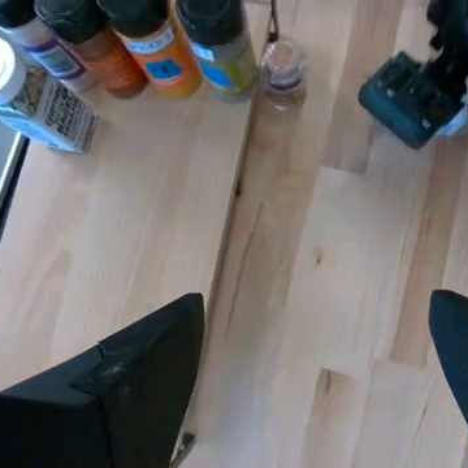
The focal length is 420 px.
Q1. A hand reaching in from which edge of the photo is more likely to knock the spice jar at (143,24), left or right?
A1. left

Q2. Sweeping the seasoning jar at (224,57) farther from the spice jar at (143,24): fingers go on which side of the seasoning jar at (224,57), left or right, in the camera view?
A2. left

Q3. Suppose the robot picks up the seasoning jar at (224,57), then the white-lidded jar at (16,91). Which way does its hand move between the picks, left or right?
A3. left

